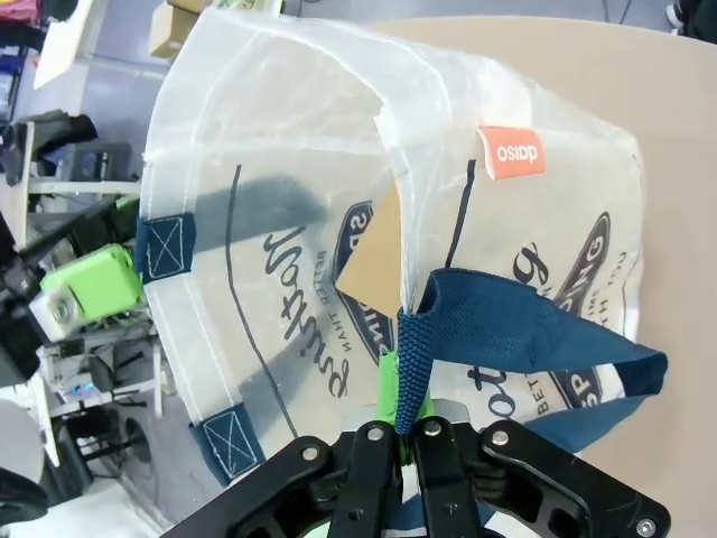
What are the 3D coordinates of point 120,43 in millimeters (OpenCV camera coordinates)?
(-1786, -1746, 2324)

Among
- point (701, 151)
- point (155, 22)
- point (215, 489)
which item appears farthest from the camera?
point (215, 489)

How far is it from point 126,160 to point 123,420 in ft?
6.199

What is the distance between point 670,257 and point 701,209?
0.056 m

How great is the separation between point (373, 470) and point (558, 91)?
37.9cm

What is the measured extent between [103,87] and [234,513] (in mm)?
3529

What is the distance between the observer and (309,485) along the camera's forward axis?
0.091 m

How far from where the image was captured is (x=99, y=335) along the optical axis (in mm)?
1927

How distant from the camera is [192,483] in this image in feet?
7.409

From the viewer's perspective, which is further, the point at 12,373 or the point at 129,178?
the point at 129,178

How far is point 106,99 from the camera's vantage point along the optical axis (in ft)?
8.178

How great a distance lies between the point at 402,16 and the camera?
50.55 inches

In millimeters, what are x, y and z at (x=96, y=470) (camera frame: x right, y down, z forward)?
(-2363, 1740, 2845)

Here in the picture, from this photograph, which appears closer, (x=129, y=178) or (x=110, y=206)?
(x=110, y=206)

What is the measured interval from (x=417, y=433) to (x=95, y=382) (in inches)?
108.30

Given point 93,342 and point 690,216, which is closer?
point 690,216

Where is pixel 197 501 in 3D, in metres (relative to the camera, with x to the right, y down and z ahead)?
(-1.063, 1.477, 2.259)

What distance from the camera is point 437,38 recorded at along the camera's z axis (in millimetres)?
386

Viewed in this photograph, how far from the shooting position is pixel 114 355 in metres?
2.379

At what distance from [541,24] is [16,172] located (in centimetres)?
193.5

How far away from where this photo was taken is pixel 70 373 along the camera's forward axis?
208.2cm

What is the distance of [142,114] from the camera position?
2.199 m

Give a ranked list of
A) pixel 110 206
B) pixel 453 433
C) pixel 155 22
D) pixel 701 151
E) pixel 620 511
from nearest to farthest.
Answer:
1. pixel 620 511
2. pixel 453 433
3. pixel 110 206
4. pixel 701 151
5. pixel 155 22
